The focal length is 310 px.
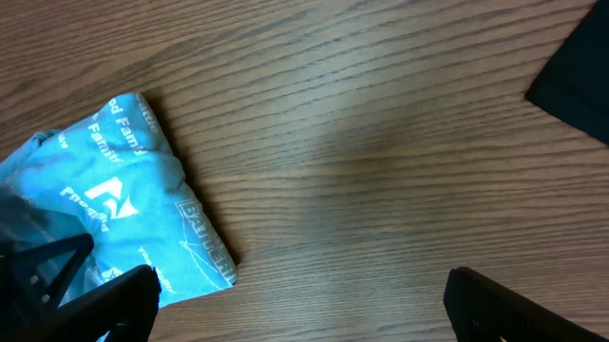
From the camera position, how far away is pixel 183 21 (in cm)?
25.4

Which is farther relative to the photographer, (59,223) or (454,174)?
(59,223)

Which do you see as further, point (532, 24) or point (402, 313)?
point (402, 313)

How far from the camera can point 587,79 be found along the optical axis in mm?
217

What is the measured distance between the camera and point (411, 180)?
256 mm

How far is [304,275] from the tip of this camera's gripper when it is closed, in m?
0.206

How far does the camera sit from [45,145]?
0.846 feet

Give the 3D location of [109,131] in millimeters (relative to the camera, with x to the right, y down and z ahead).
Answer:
(-153, -30, 244)

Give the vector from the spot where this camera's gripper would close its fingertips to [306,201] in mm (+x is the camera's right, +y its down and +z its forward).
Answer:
(5, -6, 179)

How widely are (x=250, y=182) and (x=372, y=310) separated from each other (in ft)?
0.540

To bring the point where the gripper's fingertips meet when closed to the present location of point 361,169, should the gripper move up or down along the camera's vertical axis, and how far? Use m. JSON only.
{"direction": "up", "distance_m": 0.035}

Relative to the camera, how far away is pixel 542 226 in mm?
248

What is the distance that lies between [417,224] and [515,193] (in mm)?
80

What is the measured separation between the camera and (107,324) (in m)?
0.071

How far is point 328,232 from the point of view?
0.277m

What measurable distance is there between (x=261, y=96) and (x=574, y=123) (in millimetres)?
239

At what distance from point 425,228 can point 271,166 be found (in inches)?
5.62

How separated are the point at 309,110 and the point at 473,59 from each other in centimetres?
12.9

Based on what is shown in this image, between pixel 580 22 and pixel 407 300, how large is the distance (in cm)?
25.2

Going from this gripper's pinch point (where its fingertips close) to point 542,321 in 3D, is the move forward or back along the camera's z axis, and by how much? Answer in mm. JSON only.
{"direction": "back", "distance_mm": 34}

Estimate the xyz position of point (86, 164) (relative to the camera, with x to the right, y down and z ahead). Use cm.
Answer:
(-17.9, -0.4, 25.4)

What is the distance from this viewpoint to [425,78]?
236mm

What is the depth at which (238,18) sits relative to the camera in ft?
0.811

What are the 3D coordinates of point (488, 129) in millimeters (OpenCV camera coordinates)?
(145, -31, 238)

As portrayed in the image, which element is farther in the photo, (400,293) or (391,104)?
(400,293)
